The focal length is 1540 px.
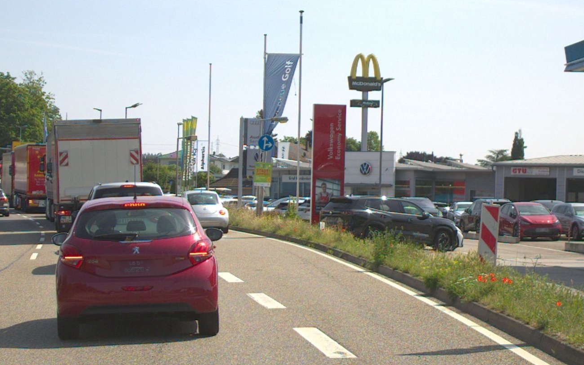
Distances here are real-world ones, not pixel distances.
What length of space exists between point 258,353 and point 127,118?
3253 cm

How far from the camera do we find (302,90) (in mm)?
62226

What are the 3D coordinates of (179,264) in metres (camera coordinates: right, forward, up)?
(-1.12, 15.42, -0.82)

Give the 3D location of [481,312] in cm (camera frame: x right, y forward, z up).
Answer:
(228, 1863, -155)

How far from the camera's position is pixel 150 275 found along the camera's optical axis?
1532 cm

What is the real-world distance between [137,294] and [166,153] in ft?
103

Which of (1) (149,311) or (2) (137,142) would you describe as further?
(2) (137,142)

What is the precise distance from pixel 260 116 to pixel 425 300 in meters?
48.6

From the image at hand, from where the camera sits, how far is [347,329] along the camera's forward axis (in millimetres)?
16764

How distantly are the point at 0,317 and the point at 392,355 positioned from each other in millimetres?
6727

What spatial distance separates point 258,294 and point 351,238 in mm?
15360

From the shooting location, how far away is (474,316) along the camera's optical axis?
1814cm

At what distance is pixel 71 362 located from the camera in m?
14.0

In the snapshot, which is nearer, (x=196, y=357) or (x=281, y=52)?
(x=196, y=357)

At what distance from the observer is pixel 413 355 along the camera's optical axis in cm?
1412

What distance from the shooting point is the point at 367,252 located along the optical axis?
3283 cm

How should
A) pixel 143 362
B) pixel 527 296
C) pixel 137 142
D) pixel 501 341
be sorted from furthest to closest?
pixel 137 142 → pixel 527 296 → pixel 501 341 → pixel 143 362

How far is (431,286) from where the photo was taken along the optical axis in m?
23.1

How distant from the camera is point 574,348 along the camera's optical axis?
530 inches

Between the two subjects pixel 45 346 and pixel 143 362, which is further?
pixel 45 346

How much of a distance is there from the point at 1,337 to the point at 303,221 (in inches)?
1195

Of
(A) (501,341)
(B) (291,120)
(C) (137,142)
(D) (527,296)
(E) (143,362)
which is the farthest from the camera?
(B) (291,120)

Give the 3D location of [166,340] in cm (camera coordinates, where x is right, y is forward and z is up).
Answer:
(-128, 1571, -160)
